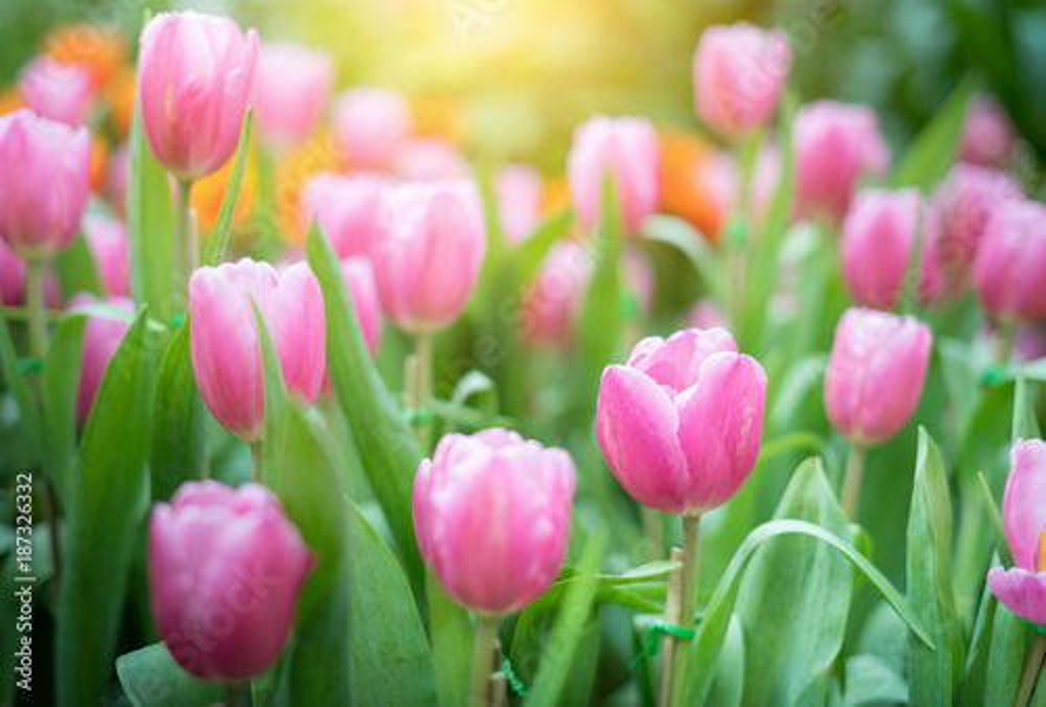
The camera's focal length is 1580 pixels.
Question: Roughly how far is the green twist tie located at column 657, row 643 from the green leaf located at column 176, row 421 in the actual scene? Measure in meters. A rough figure will do.
Answer: roughly 0.19m

Question: Identify whichever of the tulip stem located at column 852, row 482 and the pink tulip located at column 224, row 578 lies farther from the camera.
Answer: My answer is the tulip stem.

Question: Say whether point column 722, row 423 is located less than 0.35m from the camera that shot this. Write 1 for yes and 0 for no.
Answer: 0

Question: Depth estimate for the green twist tie located at column 657, row 643, please. Measure in meters. A rough figure will do.
Answer: 0.55m or so.

Question: Which one is more distant from the lens: point column 216, row 279 or point column 147, row 415?
Answer: I think point column 147, row 415.

Question: Taking depth into account, what's the distance between the pink tulip located at column 224, row 578 and the tulip stem located at column 852, row 482? Measure in meters. A rough figure will do.
Answer: About 0.29m apart.

Question: Is it more than 1m from the camera to the green leaf located at column 176, row 421? Write 1 for yes and 0 for no.
Answer: 0

